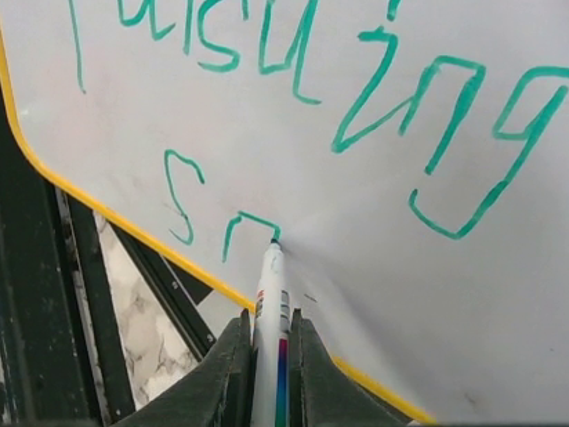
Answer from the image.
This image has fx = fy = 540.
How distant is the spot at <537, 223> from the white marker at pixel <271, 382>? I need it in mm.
88

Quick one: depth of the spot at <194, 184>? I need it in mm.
224

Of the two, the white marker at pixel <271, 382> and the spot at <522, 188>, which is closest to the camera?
white marker at pixel <271, 382>

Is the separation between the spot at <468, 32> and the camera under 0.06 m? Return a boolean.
false

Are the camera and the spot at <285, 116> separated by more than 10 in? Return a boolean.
false

